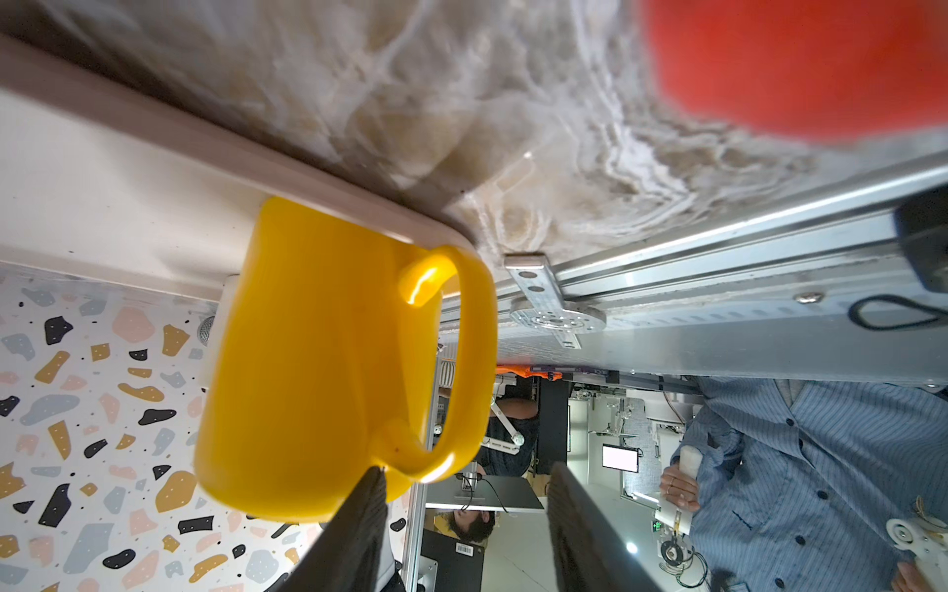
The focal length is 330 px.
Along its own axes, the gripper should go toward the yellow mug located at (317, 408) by 4 centimetres left and 1 centimetre up.
